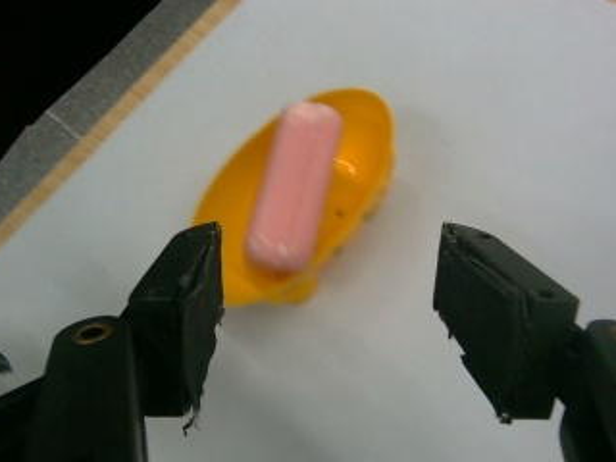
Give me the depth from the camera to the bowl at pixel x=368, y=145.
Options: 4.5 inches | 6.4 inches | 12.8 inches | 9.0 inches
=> 9.0 inches
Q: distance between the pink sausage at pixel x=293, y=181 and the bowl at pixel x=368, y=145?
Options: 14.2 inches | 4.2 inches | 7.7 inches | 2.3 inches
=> 2.3 inches
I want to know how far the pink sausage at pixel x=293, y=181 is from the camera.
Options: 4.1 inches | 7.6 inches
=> 7.6 inches
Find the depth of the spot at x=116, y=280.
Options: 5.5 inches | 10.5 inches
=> 10.5 inches
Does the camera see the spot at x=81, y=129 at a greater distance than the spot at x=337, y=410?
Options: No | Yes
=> Yes
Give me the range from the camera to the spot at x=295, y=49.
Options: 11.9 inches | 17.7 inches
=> 11.9 inches
